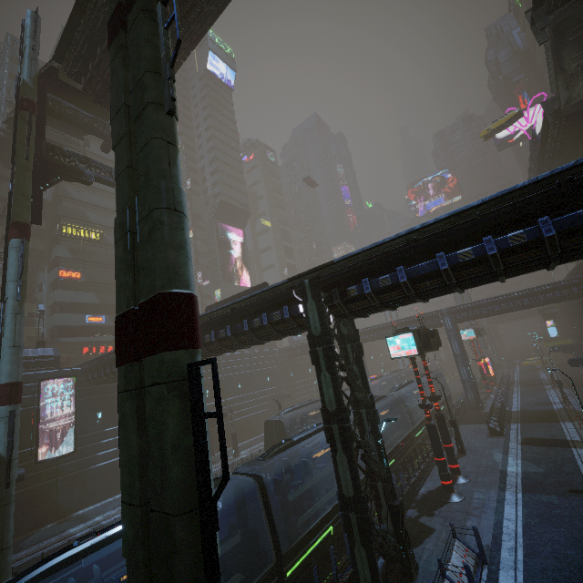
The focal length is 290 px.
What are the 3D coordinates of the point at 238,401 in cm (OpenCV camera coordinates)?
(-741, 1526, 4053)

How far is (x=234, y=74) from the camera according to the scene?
7731 cm

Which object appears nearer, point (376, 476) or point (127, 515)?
point (127, 515)

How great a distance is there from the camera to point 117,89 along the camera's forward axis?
777 cm

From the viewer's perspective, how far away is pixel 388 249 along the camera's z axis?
11031mm

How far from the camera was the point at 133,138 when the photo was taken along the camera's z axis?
7.36 meters

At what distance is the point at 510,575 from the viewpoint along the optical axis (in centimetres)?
1048

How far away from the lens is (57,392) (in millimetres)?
25797

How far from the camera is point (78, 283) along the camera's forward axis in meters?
38.4

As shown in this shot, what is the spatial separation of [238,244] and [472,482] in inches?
2470

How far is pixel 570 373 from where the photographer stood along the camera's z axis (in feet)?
151

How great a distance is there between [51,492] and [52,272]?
25.6m

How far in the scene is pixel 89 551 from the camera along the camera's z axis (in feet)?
24.2

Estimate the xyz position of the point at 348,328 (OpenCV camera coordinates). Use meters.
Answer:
(2.67, 1.73, 13.70)

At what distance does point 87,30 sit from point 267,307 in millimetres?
19531

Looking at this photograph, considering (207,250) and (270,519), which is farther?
(207,250)

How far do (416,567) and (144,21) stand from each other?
1981 cm

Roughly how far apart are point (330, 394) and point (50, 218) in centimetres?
4747

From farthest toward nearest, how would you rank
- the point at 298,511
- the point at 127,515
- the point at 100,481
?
the point at 100,481, the point at 298,511, the point at 127,515

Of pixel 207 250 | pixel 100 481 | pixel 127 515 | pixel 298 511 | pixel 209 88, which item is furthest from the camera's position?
pixel 209 88

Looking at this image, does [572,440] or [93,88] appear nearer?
[93,88]

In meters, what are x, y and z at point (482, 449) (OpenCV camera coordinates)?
(14.53, 12.03, 22.19)

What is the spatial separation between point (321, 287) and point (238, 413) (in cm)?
3366
